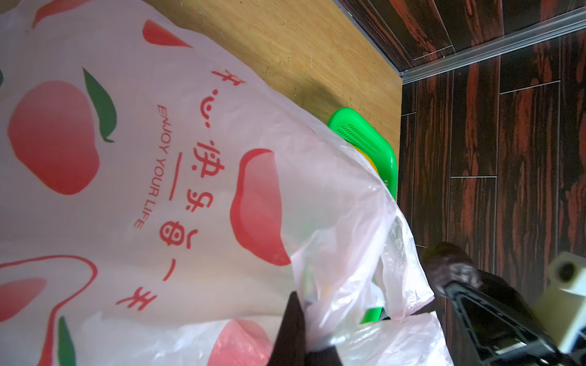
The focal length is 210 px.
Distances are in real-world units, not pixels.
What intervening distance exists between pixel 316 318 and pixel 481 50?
871 millimetres

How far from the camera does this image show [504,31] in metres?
0.559

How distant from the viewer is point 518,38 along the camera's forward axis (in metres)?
0.561

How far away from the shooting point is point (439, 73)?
27.93 inches

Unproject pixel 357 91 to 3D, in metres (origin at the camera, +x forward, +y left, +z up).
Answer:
(0.535, -0.145, 0.230)

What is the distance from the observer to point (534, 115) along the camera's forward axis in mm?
544

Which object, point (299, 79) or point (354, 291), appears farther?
point (299, 79)

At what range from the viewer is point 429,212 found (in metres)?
0.700

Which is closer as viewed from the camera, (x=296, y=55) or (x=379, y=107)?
(x=296, y=55)

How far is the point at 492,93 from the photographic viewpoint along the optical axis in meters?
0.608

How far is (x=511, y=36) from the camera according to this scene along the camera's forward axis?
56.5cm

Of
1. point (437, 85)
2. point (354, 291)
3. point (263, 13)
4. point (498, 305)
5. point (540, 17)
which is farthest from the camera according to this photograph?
point (437, 85)

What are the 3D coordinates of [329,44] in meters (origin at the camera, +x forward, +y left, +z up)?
(0.452, -0.059, 0.291)

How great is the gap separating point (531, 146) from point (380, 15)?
0.512 m

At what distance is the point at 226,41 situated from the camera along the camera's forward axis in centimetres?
29.2

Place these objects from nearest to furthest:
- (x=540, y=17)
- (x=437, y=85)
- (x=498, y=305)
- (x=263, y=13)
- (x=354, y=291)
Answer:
(x=354, y=291) < (x=498, y=305) < (x=263, y=13) < (x=540, y=17) < (x=437, y=85)

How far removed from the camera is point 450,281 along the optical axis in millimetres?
225

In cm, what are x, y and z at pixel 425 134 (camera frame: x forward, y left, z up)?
(72.7, -43.5, 17.2)

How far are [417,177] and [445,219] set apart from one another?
152mm

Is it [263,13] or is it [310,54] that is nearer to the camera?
[263,13]

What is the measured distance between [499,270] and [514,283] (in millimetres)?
37

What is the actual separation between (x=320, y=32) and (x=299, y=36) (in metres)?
0.070

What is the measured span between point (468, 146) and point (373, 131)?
17.56 inches
